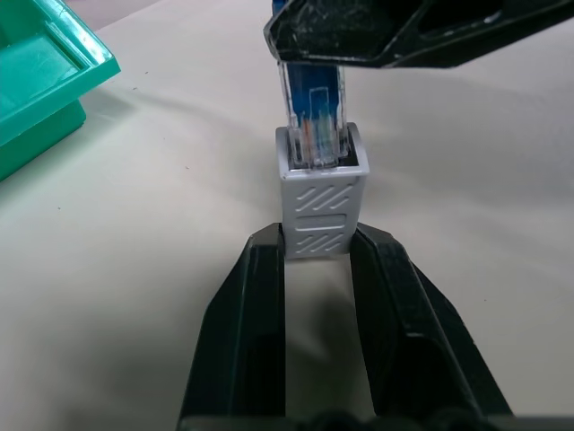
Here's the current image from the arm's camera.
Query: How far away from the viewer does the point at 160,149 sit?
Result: Somewhere near 0.159m.
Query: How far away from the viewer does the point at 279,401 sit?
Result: Somewhere near 0.064m.
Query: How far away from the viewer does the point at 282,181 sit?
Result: Somewhere near 0.080m.
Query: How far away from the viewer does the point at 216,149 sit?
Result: Somewhere near 0.154m.
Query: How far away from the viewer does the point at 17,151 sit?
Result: Somewhere near 0.149m.
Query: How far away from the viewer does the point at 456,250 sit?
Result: Somewhere near 0.107m.
